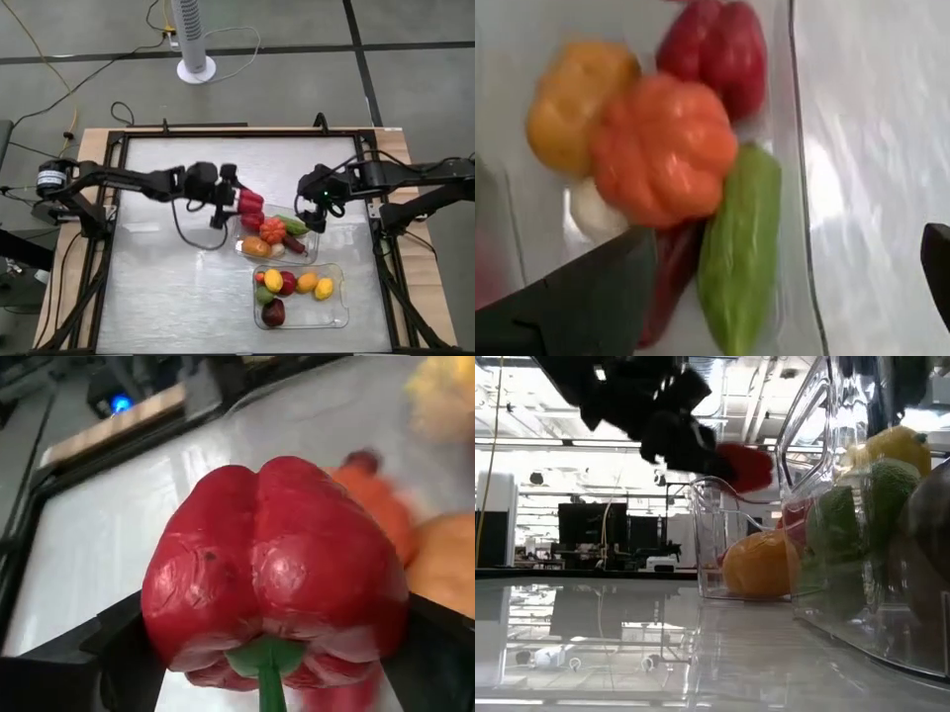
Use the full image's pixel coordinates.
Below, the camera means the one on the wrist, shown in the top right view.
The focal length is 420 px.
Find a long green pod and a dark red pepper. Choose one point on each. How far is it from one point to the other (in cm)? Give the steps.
Long green pod: at (740, 249), depth ~ 24.1 cm
Dark red pepper: at (716, 52), depth ~ 24.9 cm
Difference in the image plane ~ 11.7 cm
Depth difference = 24.9 - 24.1 = 0.8 cm
Total distance = sqrt(difference in the image plane**2 + depth difference**2) = sqrt(11.7**2 + 0.8**2) = 11.7 cm
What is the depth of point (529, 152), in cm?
30.9
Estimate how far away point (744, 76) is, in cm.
25.6
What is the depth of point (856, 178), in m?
0.298
